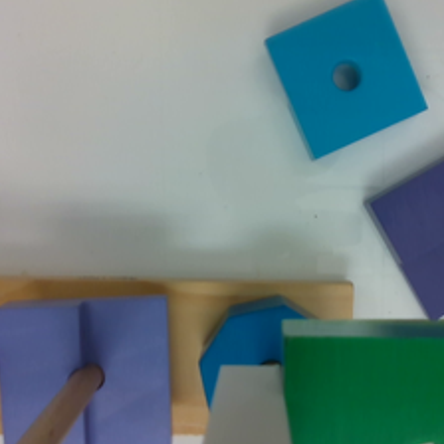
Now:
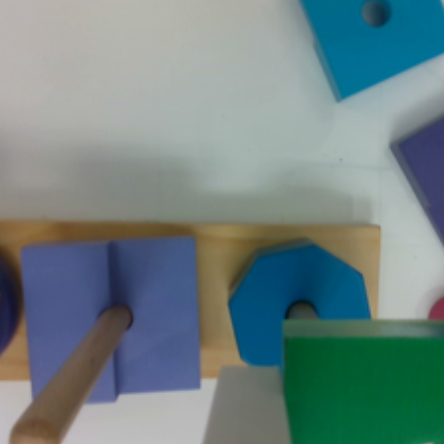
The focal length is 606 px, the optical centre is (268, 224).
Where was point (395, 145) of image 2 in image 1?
[368, 203]
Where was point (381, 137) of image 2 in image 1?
[355, 194]
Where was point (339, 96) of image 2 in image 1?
[313, 156]
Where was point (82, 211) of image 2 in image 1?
[61, 266]
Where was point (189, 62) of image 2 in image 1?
[167, 123]
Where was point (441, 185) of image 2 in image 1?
[412, 243]
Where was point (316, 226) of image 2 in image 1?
[289, 283]
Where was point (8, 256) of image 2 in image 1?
out of view
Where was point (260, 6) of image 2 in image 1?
[236, 70]
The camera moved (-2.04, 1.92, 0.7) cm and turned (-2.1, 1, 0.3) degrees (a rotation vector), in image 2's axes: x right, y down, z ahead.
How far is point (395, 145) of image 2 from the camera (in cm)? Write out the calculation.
Same point in image 1: (368, 203)
Lens distortion: small
Corrected for the turn = (368, 203) rotated by (2.1, -1, -0.3) degrees = (357, 180)
Disparity in x = 357 - 395 = -38 px
Pixels from centre = 357 - 268 = 89 px
Depth = (focal length * move right - pixels from centre * move ahead) / disparity = (606 * (-2.04) - 89 * 0.7) / (-38) = (-1236.24 - 62.3) / (-38) = -1298.54 / (-38) = 34.2 cm
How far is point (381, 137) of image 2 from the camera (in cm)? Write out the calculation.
Same point in image 1: (355, 194)
Lens distortion: small
Corrected for the turn = (355, 194) rotated by (2.1, -1, -0.3) degrees = (344, 171)
Disparity in x = 344 - 381 = -37 px
Pixels from centre = 344 - 268 = 76 px
Depth = (focal length * move right - pixels from centre * move ahead) / disparity = (606 * (-2.04) - 76 * 0.7) / (-37) = (-1236.24 - 53.2) / (-37) = -1289.44 / (-37) = 34.8 cm
